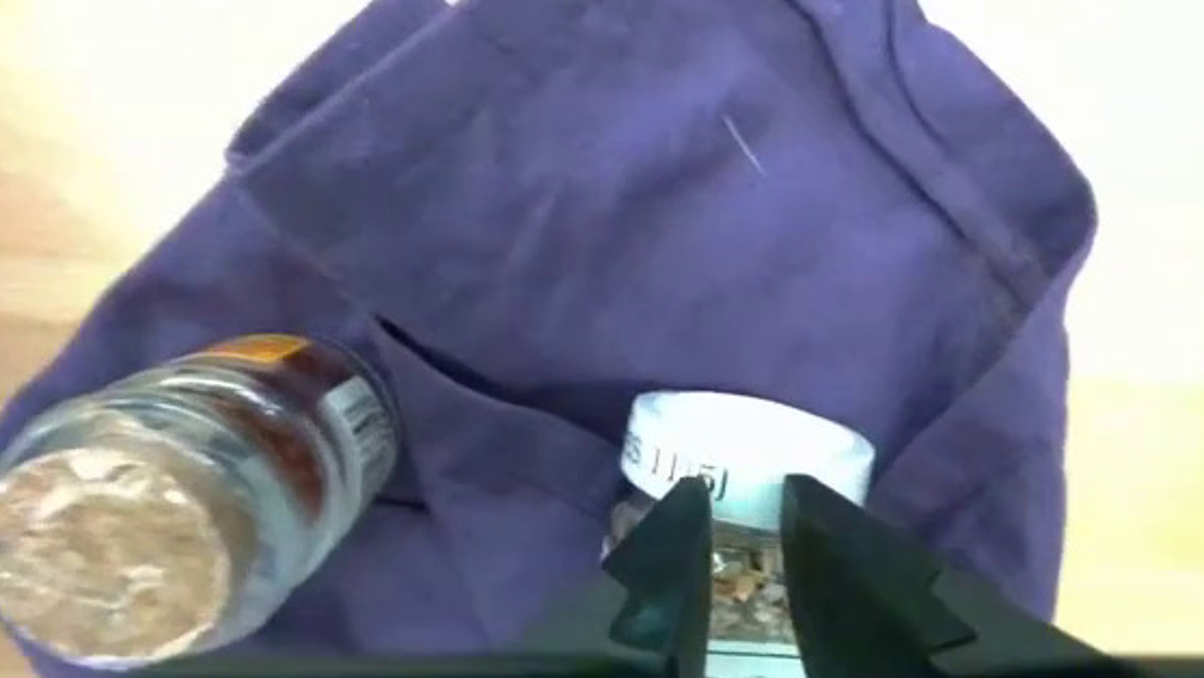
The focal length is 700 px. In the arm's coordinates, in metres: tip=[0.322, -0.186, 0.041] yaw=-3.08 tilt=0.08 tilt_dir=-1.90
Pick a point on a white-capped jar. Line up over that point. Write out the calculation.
White-capped jar: pixel (745, 458)
Going straight down, the gripper lands at: (746, 506)
Gap right in the picture ≈ 0.000 m
Gap up in the picture ≈ 0.009 m
Picture right, in the arm's axes = (cos(yaw), sin(yaw)) = (cos(-3.08), sin(-3.08)) = (-0.998, -0.062)
Picture up, in the arm's axes = (-sin(yaw), cos(yaw)) = (0.062, -0.998)
Move = gap right × picture right + gap up × picture up = 0.000 × (-0.998, -0.062) + 0.009 × (0.062, -0.998) = (0.001, -0.009) m
New position = tip + move = (0.322, -0.186) + (0.001, -0.009) = (0.323, -0.195) m
Distance to move = √(0.001² + (-0.009)²) = 0.009 m
Lined up already (within 0.02 m)? 0.009 < 0.02, so yes
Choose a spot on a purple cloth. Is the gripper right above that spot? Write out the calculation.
Purple cloth: pixel (637, 195)
Going straight down, the gripper lands at: (746, 506)
Gap right in the picture ≈ -0.018 m
Gap up in the picture ≈ 0.046 m
Picture right, in the arm's axes = (cos(yaw), sin(yaw)) = (cos(-3.08), sin(-3.08)) = (-0.998, -0.062)
Picture up, in the arm's axes = (-sin(yaw), cos(yaw)) = (0.062, -0.998)
Move = gap right × picture right + gap up × picture up = -0.018 × (-0.998, -0.062) + 0.046 × (0.062, -0.998) = (0.021, -0.045) m
New position = tip + move = (0.322, -0.186) + (0.021, -0.045) = (0.343, -0.231) m
Distance to move = √(0.021² + (-0.045)²) = 0.050 m
Lined up (within 0.02 m)? 0.050 ≥ 0.02, so no
